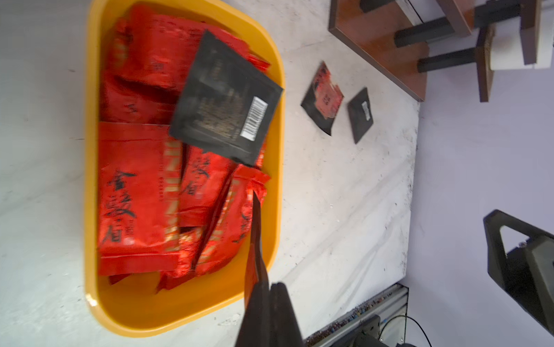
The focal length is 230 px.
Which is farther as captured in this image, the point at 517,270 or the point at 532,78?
the point at 532,78

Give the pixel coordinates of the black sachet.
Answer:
(256,233)

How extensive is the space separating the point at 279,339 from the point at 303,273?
0.344m

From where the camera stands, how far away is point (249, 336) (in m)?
0.068

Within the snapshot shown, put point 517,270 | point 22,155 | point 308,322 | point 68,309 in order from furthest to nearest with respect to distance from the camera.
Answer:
1. point 308,322
2. point 517,270
3. point 68,309
4. point 22,155

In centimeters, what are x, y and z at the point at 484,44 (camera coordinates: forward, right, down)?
(47.1, 42.1, -24.6)

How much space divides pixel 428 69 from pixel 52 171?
2.542 ft

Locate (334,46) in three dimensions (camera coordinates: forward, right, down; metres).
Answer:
(0.403, 0.101, -0.209)

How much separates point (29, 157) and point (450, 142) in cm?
85.0

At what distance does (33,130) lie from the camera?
166 mm

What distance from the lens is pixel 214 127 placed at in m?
0.189

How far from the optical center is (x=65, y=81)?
6.91 inches

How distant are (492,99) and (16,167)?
88.9 cm

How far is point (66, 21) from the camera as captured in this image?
0.173 metres

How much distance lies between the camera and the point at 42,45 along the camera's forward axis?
16.5 cm

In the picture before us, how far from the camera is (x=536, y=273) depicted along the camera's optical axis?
0.596 ft

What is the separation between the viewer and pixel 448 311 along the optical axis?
0.670 metres

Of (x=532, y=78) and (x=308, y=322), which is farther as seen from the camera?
(x=532, y=78)

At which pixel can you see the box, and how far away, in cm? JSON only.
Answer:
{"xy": [91, 139], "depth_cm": 13.8}
